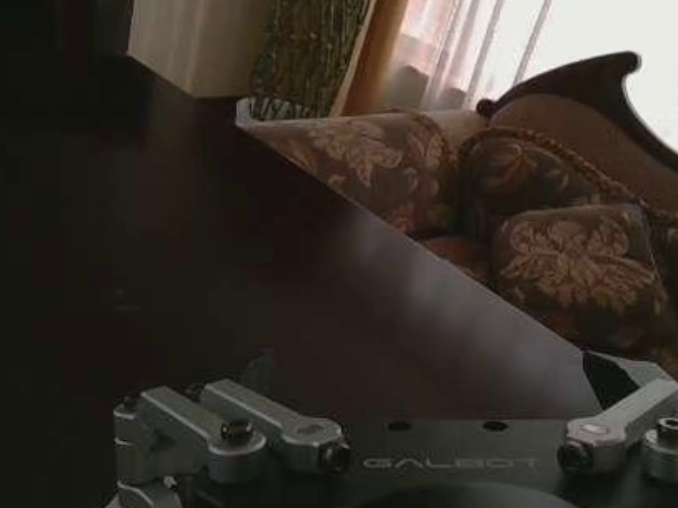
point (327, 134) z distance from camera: 136 centimeters
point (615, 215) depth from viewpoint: 130 centimeters
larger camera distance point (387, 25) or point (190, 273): point (387, 25)
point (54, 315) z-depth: 36 centimeters
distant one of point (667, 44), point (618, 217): point (667, 44)
